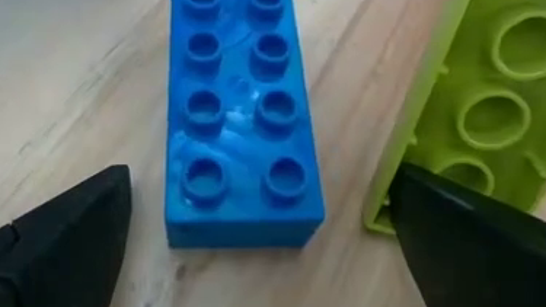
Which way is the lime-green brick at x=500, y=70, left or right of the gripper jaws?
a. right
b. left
a. right
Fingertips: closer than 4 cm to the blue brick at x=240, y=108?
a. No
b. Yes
b. Yes
